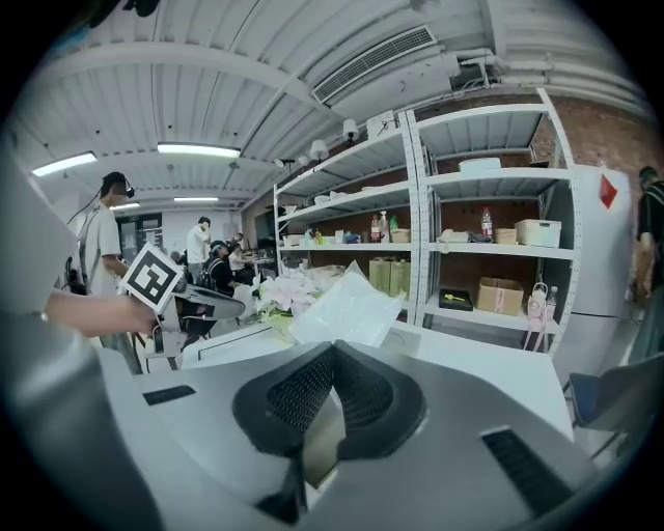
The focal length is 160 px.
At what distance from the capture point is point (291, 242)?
2023mm

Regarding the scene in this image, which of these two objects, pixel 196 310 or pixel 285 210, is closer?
pixel 196 310

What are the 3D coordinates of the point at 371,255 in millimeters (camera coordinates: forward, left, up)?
(1881, -470, 123)

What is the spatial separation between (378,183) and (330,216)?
77.7cm

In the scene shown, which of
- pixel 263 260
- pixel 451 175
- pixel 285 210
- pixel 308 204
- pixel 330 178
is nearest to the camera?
pixel 451 175

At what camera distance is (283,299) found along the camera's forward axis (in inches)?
14.03

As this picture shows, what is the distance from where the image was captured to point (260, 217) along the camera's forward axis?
9.447 feet

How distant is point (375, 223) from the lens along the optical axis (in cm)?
120.0

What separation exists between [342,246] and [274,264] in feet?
7.326

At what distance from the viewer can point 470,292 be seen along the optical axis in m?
1.196

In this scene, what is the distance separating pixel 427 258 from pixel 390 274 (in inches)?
11.90

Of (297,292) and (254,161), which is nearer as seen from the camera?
(297,292)

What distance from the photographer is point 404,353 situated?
10.77 inches

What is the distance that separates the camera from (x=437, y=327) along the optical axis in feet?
4.527

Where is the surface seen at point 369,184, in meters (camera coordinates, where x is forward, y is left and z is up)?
(1.769, -0.446, 1.000)

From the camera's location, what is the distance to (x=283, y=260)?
2.063 m

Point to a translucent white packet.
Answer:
[348, 306]

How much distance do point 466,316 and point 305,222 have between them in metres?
2.519
